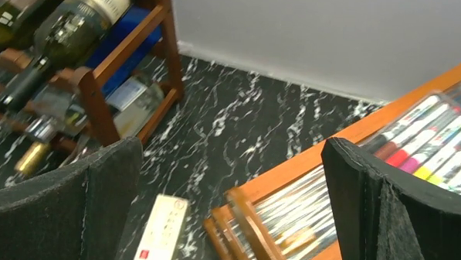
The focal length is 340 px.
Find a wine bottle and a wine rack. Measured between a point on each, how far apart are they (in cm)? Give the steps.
Wine bottle: at (69, 35), depth ~ 44.6 cm
Wine rack: at (83, 80), depth ~ 42.0 cm
Gap in the image plane ~ 7.0 cm
Depth gap = 44.6 - 42.0 = 2.6 cm
Total distance = sqrt(gap in the image plane**2 + depth gap**2) = sqrt(7.0**2 + 2.6**2) = 7.5 cm
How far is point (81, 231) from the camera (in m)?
0.09
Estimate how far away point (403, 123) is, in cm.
35.9
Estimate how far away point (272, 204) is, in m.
0.30
